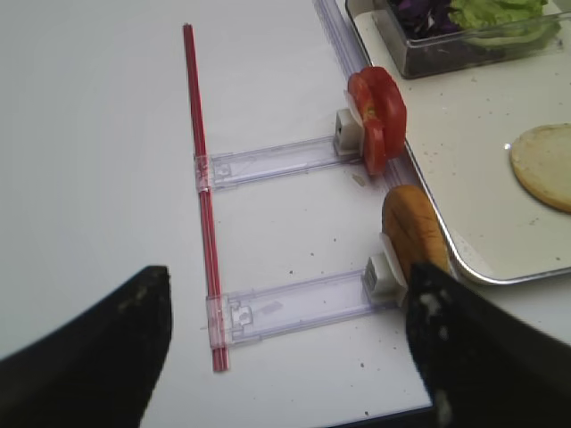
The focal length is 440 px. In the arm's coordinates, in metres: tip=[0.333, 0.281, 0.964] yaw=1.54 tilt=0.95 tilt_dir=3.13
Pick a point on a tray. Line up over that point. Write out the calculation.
Tray: pixel (508, 240)
Where the gripper would land: (296, 403)
Offset right in the picture ≈ 0.172 m
Offset up in the picture ≈ 0.114 m
Picture right, in the arm's axes = (cos(yaw), sin(yaw)) = (cos(1.54), sin(1.54)) = (0.031, 1.000)
Picture up, in the arm's axes = (-sin(yaw), cos(yaw)) = (-1.000, 0.031)
Move = offset right * picture right + offset up * picture up = 0.172 * (0.031, 1.000) + 0.114 * (-1.000, 0.031) = (-0.109, 0.176) m
Target = tip + move = (0.333, 0.281) + (-0.109, 0.176) = (0.224, 0.457) m
Length of the move = sqrt((-0.109)^2 + 0.176^2) = 0.207 m
Lined up before moving (within 0.02 m)? 0.207 >= 0.02, so no
